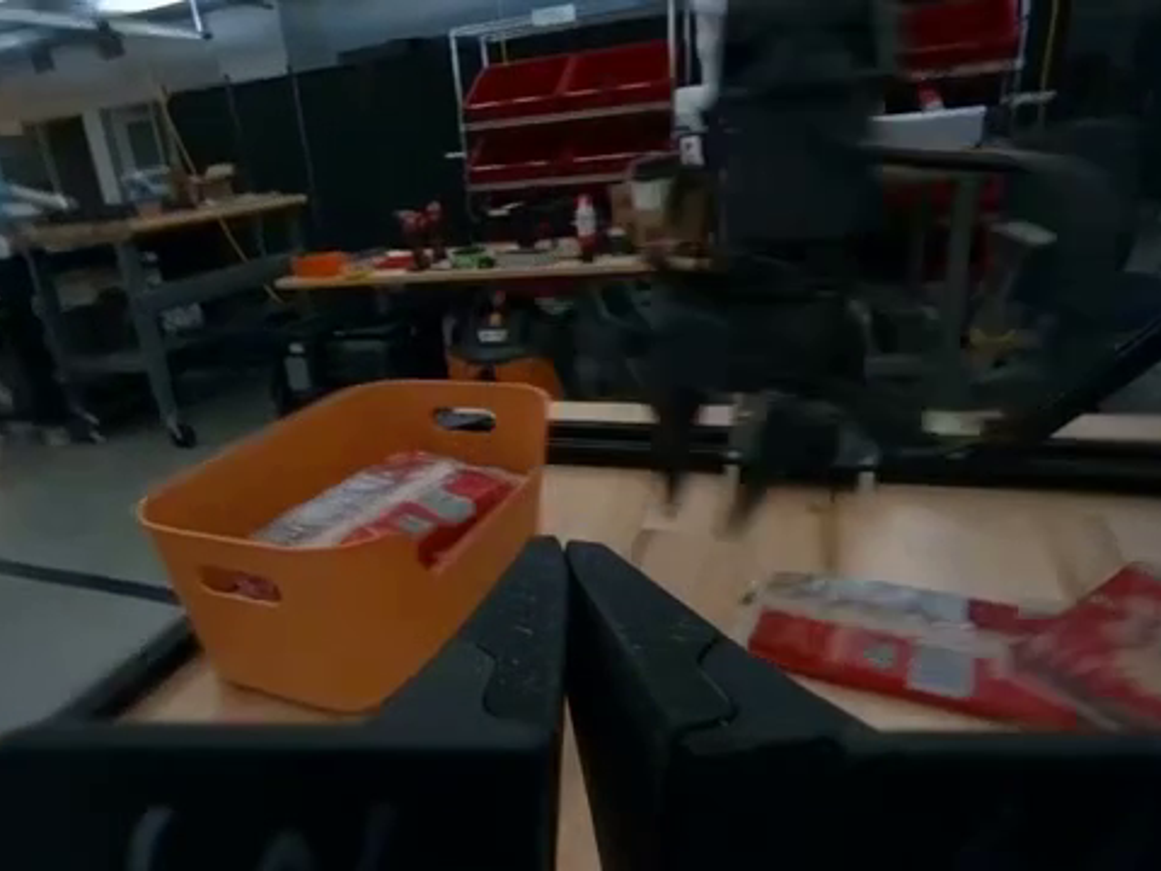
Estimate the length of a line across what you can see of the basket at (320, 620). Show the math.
Physical span ~ 28.1 cm
Edge pixels: (193, 631), (542, 457)
Span in the image = sqrt((542 - 193)**2 + (631 - 457)**2) = 390 px
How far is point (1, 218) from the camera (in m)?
3.98
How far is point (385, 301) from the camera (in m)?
3.60
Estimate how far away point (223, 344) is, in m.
4.31
